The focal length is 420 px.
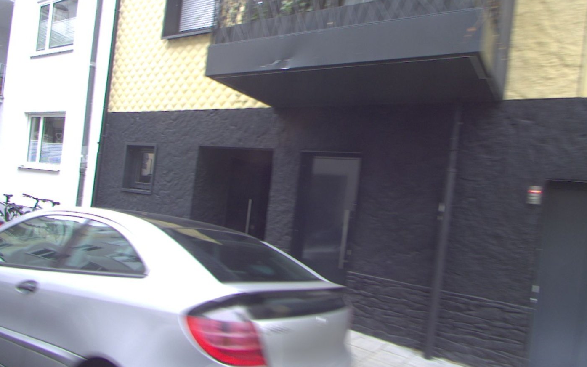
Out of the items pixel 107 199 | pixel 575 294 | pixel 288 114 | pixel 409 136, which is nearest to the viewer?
pixel 575 294

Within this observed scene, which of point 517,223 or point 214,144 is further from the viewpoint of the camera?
point 214,144

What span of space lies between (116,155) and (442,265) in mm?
6812

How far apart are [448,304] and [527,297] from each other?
839 mm

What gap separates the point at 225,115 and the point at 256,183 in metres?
2.16

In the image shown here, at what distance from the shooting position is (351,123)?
5829mm

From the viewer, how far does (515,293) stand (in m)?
4.42

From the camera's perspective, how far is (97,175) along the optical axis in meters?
8.78

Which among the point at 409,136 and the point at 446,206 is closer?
the point at 446,206

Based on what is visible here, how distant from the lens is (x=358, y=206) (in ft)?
18.5

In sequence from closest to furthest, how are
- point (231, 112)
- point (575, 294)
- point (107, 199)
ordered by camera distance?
point (575, 294)
point (231, 112)
point (107, 199)

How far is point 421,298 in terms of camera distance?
195 inches

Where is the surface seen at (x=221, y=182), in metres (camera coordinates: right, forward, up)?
(-1.36, 8.00, 0.00)

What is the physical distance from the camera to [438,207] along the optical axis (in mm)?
5011

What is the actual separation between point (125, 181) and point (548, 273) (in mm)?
7441

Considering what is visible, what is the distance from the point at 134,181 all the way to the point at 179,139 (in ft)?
5.06

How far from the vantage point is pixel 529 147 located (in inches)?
180

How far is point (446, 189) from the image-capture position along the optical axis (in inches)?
196

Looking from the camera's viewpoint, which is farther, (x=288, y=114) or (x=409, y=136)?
(x=288, y=114)

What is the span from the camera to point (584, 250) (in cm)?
442

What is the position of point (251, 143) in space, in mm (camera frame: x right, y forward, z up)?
(-667, 6770, 605)

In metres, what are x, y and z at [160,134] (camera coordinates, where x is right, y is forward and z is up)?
(-2.51, 8.05, 0.89)

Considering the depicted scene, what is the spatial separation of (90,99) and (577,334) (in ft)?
31.4
